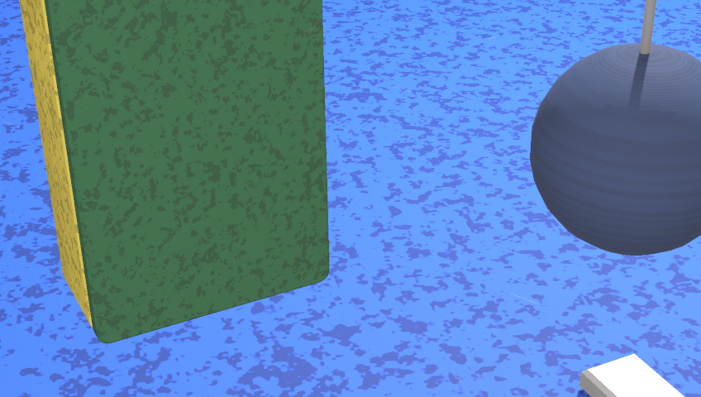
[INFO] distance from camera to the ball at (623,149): 13.5 inches.
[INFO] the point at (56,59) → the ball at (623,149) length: 6.4 inches.
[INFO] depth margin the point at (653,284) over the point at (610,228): 10.2 inches.
